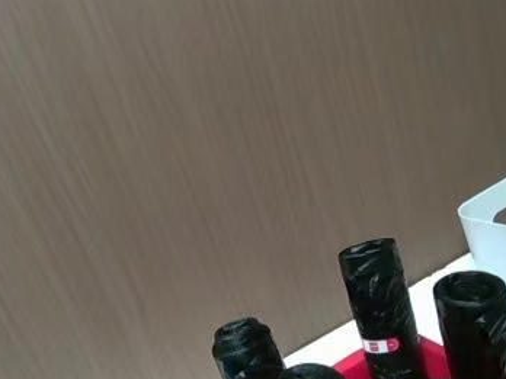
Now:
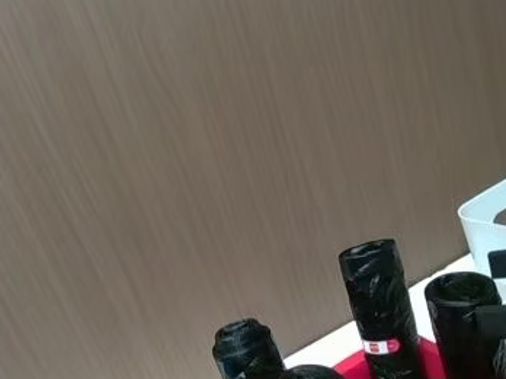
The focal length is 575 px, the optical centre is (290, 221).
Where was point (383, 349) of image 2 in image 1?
[383, 348]
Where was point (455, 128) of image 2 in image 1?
[456, 127]
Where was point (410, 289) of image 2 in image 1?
[410, 288]
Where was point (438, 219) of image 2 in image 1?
[437, 219]
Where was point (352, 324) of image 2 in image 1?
[352, 323]
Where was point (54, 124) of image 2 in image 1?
[53, 123]
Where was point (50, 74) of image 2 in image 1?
[49, 73]
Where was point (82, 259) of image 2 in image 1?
[81, 258]
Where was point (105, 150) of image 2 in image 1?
[104, 149]
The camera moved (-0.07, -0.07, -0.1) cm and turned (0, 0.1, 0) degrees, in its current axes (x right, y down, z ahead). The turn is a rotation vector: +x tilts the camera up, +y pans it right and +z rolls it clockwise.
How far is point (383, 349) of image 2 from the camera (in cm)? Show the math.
Same point in image 1: (383, 348)
Lens distortion: small
Without the rotation = (383, 348) rotated by (0, -0.1, 0) degrees = (382, 348)
Disparity in x = 382 - 383 = -1 px, too small to triangulate
Depth by eye ≈ 43.8 cm
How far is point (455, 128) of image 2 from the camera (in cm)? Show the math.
Same point in image 1: (456, 127)
Lens distortion: small
Without the rotation = (456, 127) rotated by (0, -0.1, 0) degrees = (455, 127)
Disparity in y = 127 - 128 = -1 px, too small to triangulate
Depth by eye ≈ 69.0 cm
